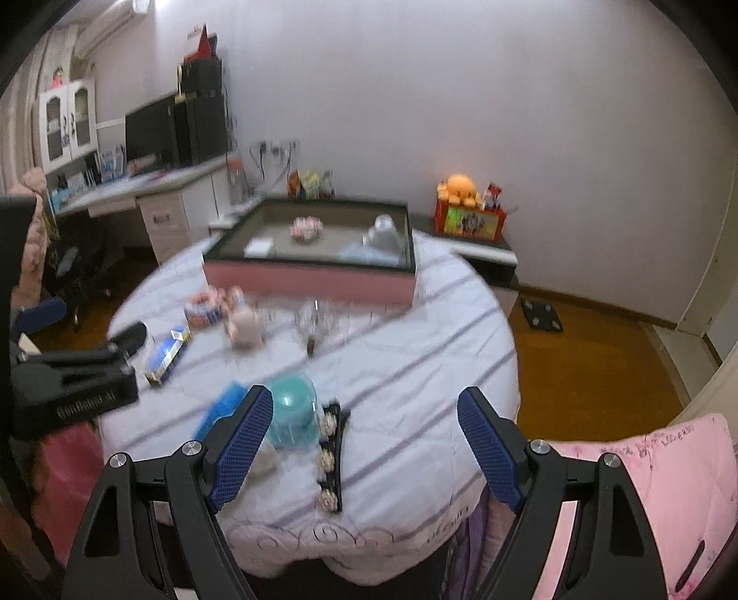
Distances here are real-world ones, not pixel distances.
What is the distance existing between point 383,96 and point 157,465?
58.51 inches

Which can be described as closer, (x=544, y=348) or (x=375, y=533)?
(x=375, y=533)

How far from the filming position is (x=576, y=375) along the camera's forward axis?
1145mm

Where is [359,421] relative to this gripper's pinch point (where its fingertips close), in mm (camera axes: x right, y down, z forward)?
(-4, 53, 103)

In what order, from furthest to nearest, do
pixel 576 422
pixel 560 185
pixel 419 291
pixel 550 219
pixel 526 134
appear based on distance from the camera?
pixel 550 219 > pixel 560 185 > pixel 526 134 > pixel 576 422 > pixel 419 291

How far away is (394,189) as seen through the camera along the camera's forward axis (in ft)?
4.508

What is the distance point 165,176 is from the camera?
3.253 feet

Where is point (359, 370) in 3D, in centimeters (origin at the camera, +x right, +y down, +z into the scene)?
(-0.4, 5.3, 27.5)

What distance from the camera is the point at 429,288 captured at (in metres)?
0.384

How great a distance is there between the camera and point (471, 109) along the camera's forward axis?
3.369ft

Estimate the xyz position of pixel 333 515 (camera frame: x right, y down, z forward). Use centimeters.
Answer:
(-2.2, 14.4, 17.0)

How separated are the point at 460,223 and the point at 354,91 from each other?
832mm

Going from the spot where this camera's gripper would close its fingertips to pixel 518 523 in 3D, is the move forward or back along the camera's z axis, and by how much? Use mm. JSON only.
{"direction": "back", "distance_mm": 82}

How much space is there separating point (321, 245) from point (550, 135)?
1.417 metres

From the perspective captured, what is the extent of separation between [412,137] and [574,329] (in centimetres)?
145.3

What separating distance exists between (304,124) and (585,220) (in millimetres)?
1670

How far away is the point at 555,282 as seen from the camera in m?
1.552

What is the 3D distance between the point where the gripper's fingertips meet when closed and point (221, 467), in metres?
0.076

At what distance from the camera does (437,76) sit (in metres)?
0.944

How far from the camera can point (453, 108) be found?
41.08 inches

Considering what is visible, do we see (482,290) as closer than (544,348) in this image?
Yes

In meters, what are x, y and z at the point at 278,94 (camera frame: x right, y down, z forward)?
(-0.433, -1.131, 1.073)

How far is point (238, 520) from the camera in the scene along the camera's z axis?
0.515 feet

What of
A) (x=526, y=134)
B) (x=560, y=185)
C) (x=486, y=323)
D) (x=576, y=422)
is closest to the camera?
(x=486, y=323)

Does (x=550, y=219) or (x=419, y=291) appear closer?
(x=419, y=291)

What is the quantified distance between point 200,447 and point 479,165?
5.042 feet

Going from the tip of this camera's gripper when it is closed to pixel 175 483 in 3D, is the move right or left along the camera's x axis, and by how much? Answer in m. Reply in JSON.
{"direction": "left", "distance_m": 0.052}
